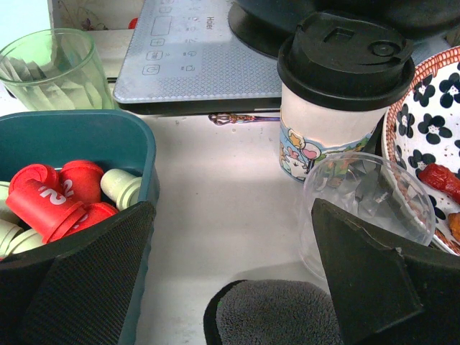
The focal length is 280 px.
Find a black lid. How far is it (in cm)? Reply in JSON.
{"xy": [343, 61], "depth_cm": 16.6}
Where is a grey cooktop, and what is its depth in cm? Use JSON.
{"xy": [185, 59], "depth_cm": 30.0}
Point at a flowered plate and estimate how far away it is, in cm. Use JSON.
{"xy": [420, 136], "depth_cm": 23.5}
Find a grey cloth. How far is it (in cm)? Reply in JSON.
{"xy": [261, 312], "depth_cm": 16.5}
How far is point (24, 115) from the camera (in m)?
0.236
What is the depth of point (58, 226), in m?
0.189
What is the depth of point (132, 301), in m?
0.170
